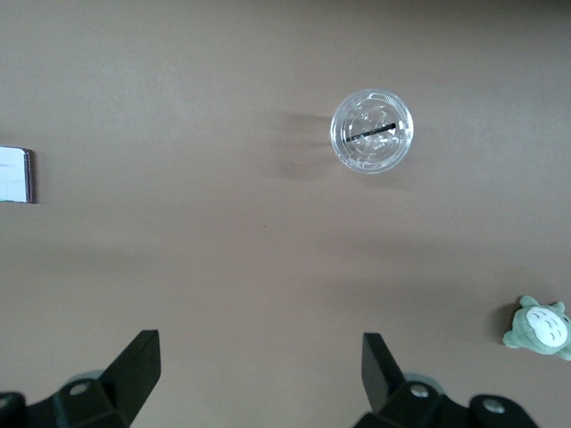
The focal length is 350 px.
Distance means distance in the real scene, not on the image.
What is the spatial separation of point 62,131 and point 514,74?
2.343 ft

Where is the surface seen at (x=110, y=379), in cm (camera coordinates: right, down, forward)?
(-5.9, 5.5, 11.4)

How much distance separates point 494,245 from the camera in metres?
0.575

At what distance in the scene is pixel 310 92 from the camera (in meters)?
0.534

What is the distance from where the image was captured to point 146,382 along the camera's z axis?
0.137 m

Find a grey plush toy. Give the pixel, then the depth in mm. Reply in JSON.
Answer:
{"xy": [540, 327], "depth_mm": 541}

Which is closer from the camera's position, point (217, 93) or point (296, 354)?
point (217, 93)

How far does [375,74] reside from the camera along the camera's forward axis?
53.0 cm

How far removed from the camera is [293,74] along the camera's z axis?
1.737 feet

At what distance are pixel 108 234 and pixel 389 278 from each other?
0.476 meters

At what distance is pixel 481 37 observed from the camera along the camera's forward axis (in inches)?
20.50

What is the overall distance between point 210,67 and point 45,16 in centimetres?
25.4

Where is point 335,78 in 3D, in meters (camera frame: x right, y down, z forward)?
(0.073, -0.212, 0.530)

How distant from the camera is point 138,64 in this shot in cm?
52.6

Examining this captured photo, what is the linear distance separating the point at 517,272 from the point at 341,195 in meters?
0.333

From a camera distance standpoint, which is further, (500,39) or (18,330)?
(18,330)

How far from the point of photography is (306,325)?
598mm

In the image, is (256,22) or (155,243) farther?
(155,243)
